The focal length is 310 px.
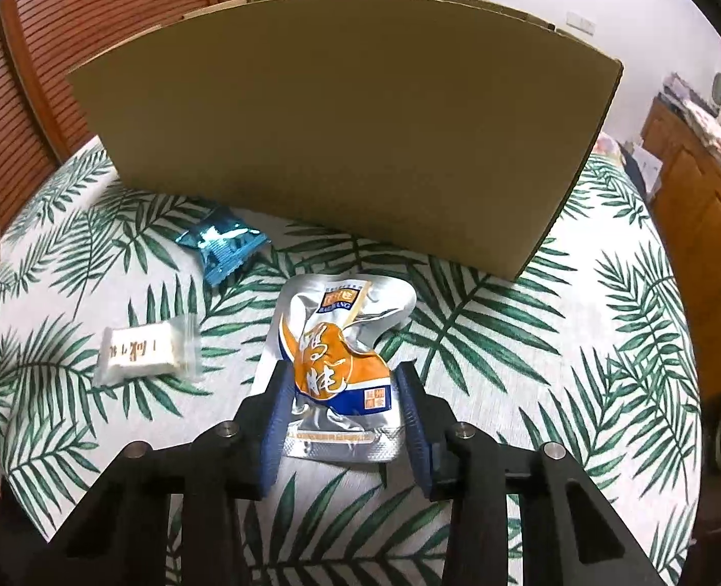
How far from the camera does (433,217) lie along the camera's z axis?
5.44 inches

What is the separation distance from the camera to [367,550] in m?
0.089

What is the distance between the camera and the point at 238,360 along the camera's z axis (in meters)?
0.131

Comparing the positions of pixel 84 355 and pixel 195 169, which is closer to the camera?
pixel 84 355

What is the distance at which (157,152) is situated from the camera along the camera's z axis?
156 mm

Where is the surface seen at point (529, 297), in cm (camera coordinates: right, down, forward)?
(9.1, 0.2, 15.1)

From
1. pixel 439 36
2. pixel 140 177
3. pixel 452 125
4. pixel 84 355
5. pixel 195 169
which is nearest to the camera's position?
pixel 439 36

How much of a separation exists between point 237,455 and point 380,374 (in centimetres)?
5.9

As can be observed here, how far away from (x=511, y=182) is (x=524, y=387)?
0.292 ft

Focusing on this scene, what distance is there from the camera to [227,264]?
0.144 metres

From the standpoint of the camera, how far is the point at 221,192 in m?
0.174

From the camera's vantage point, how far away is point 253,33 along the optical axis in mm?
81

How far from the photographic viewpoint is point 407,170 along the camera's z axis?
0.121 meters

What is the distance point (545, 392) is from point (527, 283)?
0.061 m

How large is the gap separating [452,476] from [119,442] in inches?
5.63

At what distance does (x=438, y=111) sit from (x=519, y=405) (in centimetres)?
12.4

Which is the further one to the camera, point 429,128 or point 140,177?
point 140,177

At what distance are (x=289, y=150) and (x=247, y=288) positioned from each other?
7.1 cm

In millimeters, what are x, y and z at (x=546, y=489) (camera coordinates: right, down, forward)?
(45, 46, 54)

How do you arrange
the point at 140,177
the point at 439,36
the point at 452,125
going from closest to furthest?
the point at 439,36 → the point at 452,125 → the point at 140,177

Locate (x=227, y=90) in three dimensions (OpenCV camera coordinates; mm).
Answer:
(-57, -89, 107)

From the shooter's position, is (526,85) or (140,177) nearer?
(526,85)

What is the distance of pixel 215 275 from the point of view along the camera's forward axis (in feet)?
0.472
